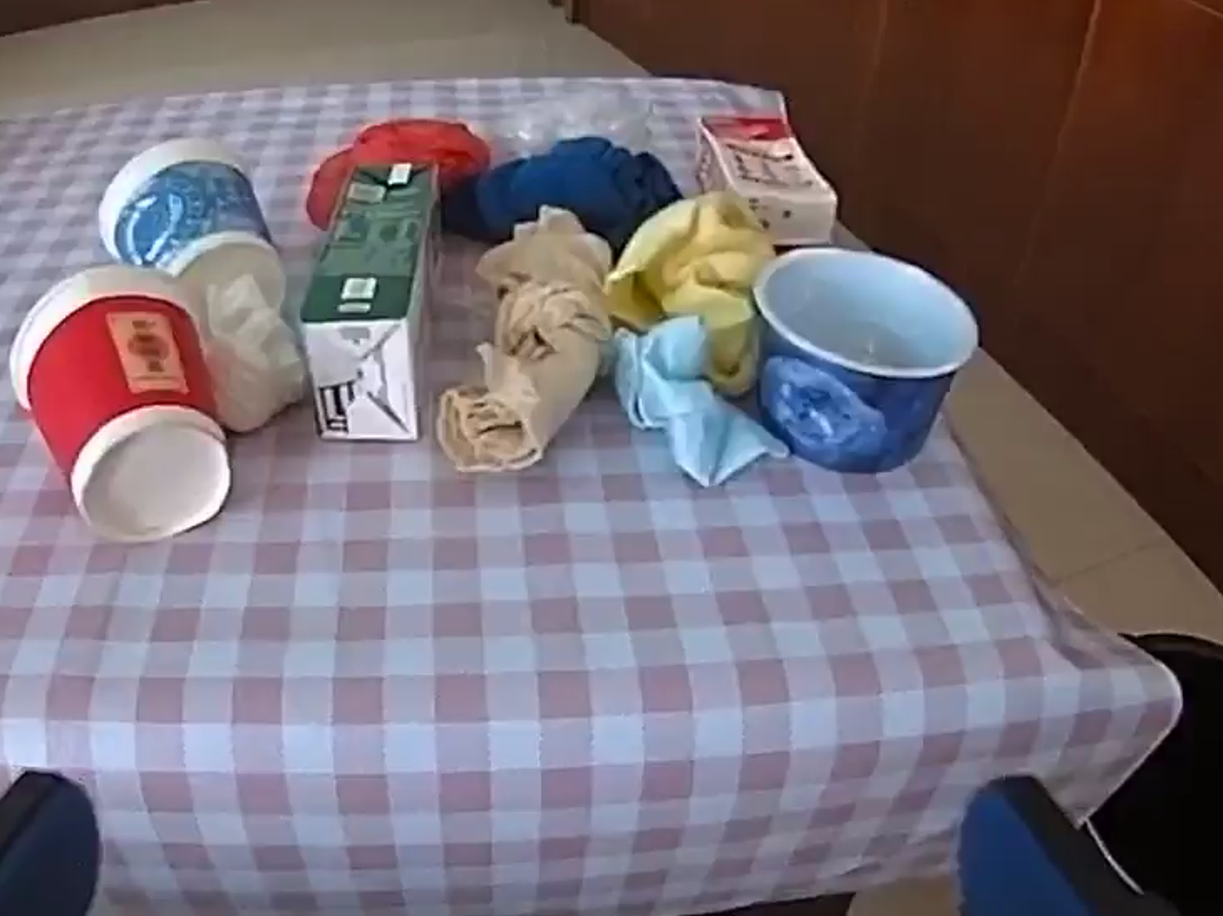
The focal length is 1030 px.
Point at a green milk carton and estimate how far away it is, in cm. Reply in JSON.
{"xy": [366, 295], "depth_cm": 34.8}
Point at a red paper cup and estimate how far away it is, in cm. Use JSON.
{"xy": [106, 364], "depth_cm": 31.4}
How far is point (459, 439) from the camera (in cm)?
36.1
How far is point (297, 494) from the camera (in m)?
0.352
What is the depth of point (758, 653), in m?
0.299
